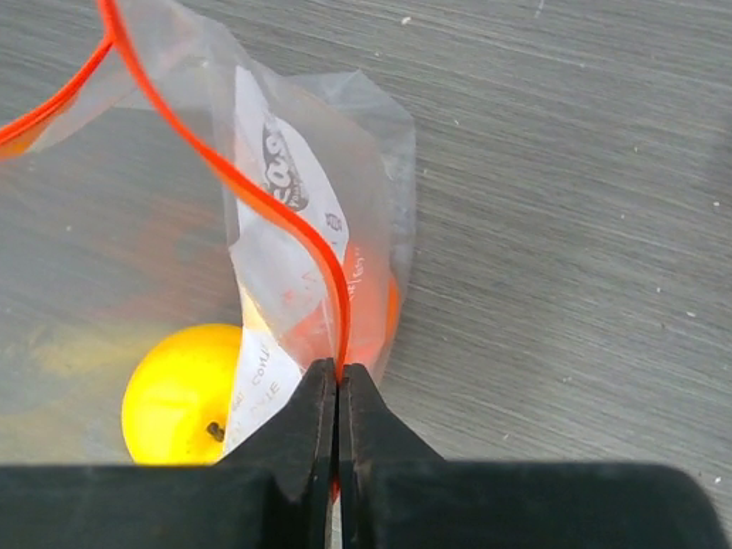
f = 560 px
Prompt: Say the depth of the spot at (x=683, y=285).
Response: roughly 31.9 centimeters

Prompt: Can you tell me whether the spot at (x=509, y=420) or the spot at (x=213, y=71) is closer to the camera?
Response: the spot at (x=509, y=420)

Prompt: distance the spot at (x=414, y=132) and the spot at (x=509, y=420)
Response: roughly 18.4 centimeters

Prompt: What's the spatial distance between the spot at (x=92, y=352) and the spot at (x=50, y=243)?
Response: roughly 8.6 centimeters

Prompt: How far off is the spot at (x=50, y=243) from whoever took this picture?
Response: roughly 38.7 centimeters

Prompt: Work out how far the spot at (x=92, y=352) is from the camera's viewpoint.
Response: roughly 37.1 centimeters

